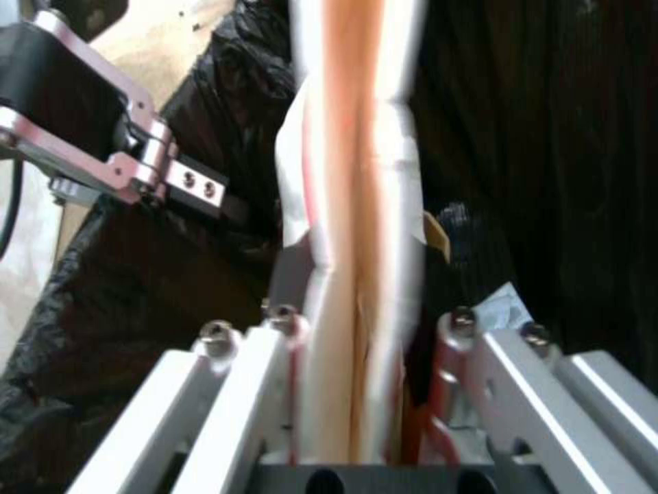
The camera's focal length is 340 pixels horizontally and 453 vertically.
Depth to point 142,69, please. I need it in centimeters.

It's roughly 157.0cm from the lens.

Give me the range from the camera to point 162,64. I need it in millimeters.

Depth: 1557mm.

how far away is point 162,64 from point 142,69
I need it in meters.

Roughly 0.100m.

